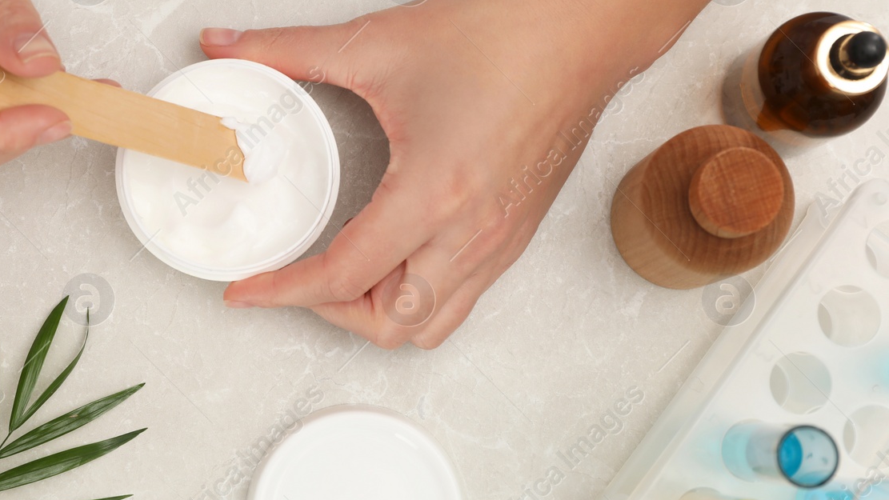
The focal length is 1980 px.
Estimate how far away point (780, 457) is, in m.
0.604
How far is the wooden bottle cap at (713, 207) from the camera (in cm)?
61.1
